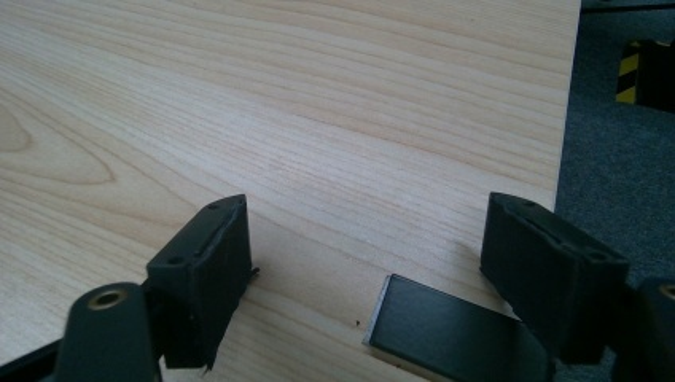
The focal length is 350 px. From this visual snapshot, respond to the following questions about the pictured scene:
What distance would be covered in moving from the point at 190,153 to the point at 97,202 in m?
0.03

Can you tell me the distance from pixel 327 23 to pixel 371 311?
13.7cm

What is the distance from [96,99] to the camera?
0.14m

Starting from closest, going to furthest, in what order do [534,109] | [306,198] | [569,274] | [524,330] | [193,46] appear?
[569,274] → [524,330] → [306,198] → [534,109] → [193,46]

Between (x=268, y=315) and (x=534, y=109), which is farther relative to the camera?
(x=534, y=109)

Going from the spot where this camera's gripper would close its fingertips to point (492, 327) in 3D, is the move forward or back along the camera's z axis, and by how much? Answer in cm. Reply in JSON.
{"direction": "back", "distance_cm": 1.7}

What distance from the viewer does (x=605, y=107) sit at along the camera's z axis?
3.125ft

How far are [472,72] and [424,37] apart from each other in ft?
0.10

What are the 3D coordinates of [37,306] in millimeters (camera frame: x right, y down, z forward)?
(-87, 34, 100)

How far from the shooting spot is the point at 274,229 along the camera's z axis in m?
0.11

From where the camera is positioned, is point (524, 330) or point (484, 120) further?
point (484, 120)

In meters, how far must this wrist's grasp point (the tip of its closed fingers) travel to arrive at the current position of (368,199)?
0.007

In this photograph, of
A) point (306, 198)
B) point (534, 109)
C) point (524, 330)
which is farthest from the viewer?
point (534, 109)

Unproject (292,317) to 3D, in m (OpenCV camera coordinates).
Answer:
(-0.013, 0.036, 0.098)

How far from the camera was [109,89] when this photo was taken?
14.5 cm

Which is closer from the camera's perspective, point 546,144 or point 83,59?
point 546,144

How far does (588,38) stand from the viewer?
3.622 ft

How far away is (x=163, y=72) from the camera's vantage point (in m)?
0.15

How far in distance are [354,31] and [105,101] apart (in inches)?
4.48

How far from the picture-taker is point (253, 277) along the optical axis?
0.10m

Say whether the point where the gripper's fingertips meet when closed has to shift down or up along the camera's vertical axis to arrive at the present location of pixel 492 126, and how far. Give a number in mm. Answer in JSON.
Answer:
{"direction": "up", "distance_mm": 32}

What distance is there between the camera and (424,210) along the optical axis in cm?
11.5

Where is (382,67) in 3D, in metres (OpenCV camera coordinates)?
(0.020, -0.054, 0.152)

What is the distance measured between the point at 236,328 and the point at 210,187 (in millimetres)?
49

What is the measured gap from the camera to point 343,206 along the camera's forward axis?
0.12m

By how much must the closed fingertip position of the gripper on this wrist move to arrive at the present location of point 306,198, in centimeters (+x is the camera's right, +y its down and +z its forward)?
(-1.9, -0.4, 0.6)

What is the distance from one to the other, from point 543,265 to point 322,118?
0.09 m
